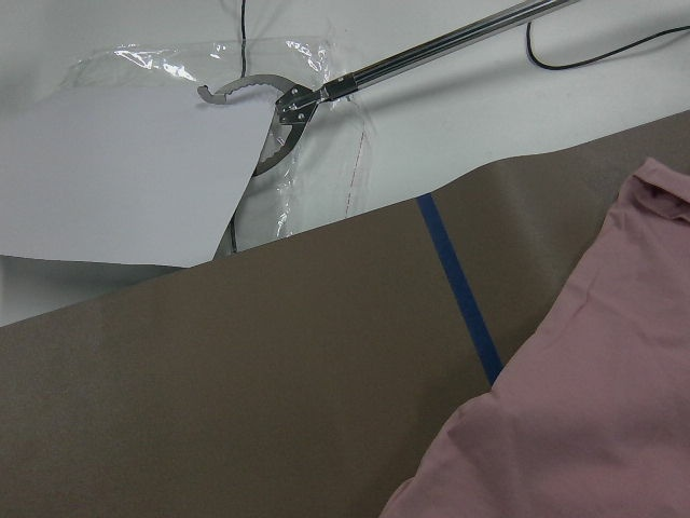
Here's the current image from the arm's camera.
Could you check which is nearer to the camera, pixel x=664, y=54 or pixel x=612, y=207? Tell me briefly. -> Pixel x=612, y=207 is nearer.
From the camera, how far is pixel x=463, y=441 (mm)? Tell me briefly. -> Roughly 261 mm.
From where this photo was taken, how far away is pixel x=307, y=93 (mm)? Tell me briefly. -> Its depth is about 510 mm.
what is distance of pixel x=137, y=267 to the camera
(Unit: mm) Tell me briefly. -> Depth: 461 mm.
